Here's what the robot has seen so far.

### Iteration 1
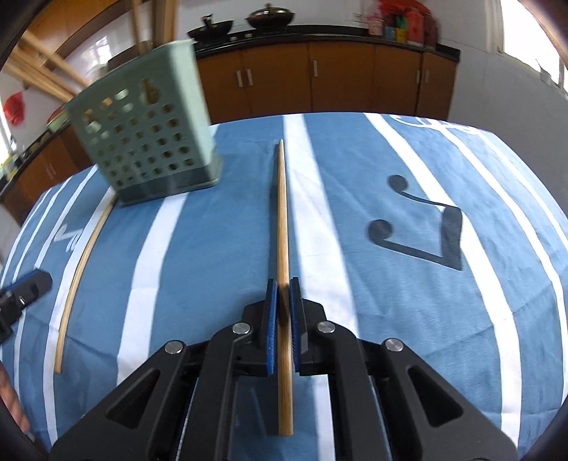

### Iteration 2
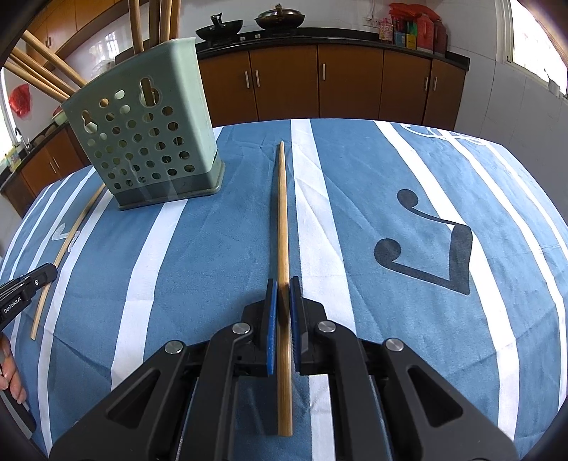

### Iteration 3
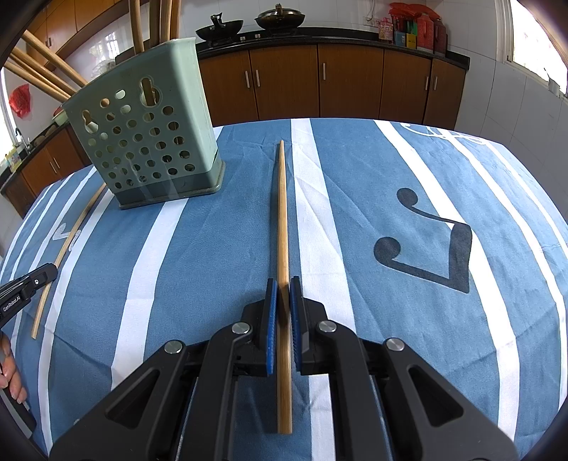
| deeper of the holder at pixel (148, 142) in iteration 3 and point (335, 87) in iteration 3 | point (335, 87) in iteration 3 |
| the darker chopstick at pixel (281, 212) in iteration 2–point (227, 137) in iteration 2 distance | 17.7 cm |
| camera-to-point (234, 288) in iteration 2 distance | 13.5 cm |
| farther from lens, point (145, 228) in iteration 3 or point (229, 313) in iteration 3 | point (145, 228) in iteration 3 |
